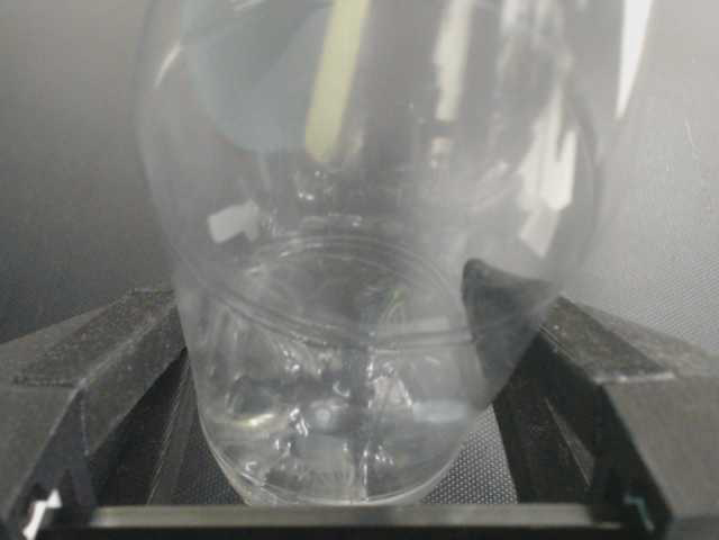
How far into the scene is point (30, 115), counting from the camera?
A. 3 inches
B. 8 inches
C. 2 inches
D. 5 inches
B
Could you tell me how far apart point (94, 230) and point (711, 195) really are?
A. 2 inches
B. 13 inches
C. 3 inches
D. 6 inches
D
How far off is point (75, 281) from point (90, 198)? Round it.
1 inch
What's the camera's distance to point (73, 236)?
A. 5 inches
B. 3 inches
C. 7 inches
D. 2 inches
C
